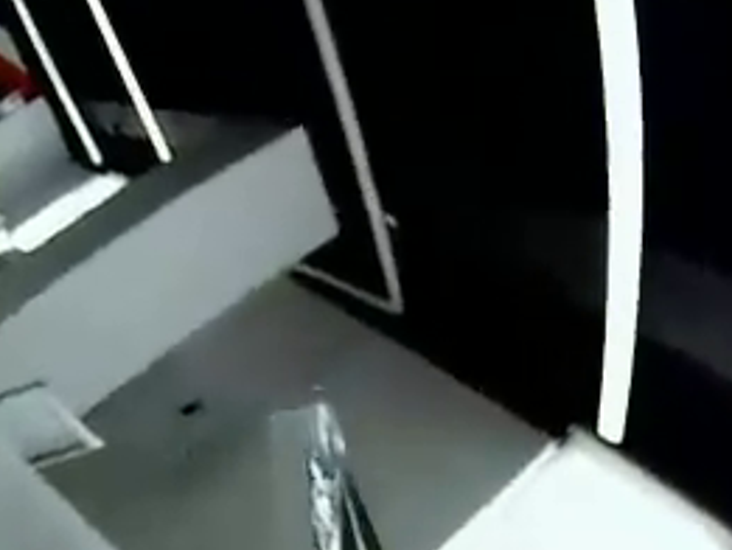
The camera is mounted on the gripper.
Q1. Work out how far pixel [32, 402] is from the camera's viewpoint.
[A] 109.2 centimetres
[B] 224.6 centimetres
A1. [A] 109.2 centimetres

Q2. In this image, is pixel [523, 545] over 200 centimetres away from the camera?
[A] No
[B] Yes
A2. [B] Yes

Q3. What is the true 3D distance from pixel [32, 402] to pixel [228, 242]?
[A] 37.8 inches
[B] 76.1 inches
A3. [B] 76.1 inches

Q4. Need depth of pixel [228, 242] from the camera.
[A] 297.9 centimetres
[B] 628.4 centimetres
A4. [A] 297.9 centimetres

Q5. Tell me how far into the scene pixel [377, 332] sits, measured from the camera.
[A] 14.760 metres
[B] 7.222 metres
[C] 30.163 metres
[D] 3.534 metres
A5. [D] 3.534 metres

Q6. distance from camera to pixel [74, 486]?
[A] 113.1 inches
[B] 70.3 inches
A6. [A] 113.1 inches

